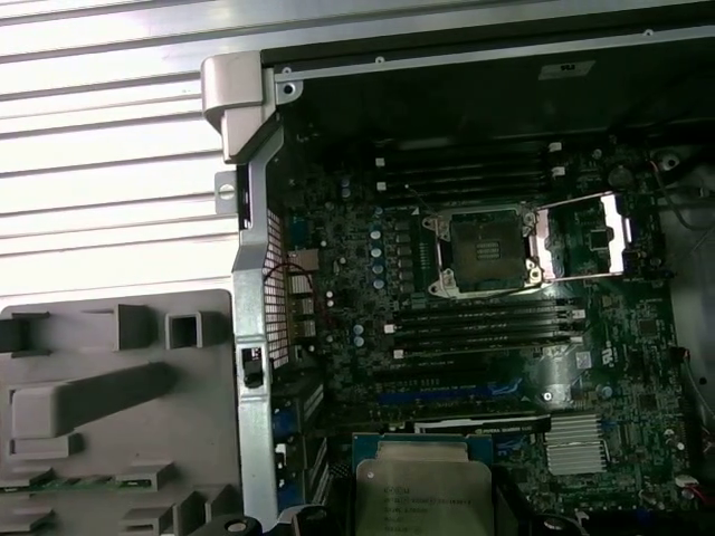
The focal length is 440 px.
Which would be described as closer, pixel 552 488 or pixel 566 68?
pixel 566 68

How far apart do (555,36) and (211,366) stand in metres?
0.34

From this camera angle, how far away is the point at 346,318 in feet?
1.19

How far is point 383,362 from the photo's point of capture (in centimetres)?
35.7

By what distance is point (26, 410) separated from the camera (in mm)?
249

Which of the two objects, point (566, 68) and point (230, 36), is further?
point (230, 36)

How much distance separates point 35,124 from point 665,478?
0.63m

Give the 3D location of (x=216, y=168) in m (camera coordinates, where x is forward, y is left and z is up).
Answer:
(0.401, 0.127, 0.097)

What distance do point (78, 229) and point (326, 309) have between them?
250 mm

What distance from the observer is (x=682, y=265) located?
35.6 centimetres

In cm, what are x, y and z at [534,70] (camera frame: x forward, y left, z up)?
(24.1, -9.8, 11.2)

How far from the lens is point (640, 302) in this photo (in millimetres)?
350

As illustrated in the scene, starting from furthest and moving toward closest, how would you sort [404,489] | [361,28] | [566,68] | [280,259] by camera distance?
1. [361,28]
2. [280,259]
3. [566,68]
4. [404,489]

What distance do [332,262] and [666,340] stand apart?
27.3 cm

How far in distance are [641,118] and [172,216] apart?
0.40 m

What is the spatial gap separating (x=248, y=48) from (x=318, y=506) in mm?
407

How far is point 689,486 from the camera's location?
0.33 meters

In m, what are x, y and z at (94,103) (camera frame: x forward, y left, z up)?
(0.416, 0.248, 0.163)

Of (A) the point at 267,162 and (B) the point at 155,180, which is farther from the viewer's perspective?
(B) the point at 155,180

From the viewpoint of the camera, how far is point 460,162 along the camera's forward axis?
363 millimetres

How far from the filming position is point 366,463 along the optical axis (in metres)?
0.15

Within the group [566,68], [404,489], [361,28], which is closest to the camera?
[404,489]

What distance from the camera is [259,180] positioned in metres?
0.24
